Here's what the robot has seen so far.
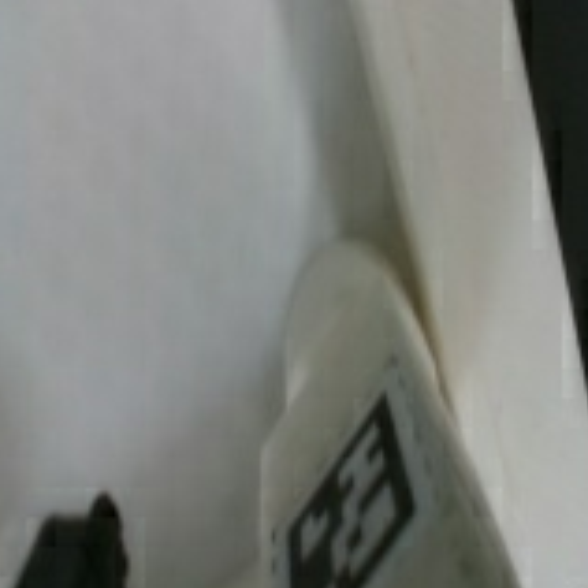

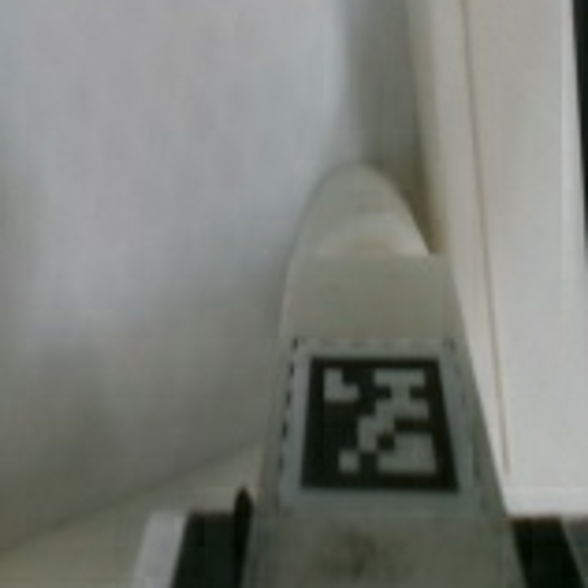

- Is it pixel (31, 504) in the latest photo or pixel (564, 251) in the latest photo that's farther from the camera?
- Pixel (31, 504) in the latest photo is the more distant one.
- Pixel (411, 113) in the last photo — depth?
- Roughly 140mm from the viewpoint.
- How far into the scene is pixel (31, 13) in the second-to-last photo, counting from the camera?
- 133mm from the camera.
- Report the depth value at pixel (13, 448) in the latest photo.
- 156mm, roughly.
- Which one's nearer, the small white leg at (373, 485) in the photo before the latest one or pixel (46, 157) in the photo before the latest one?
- The small white leg at (373, 485) in the photo before the latest one, it seems.
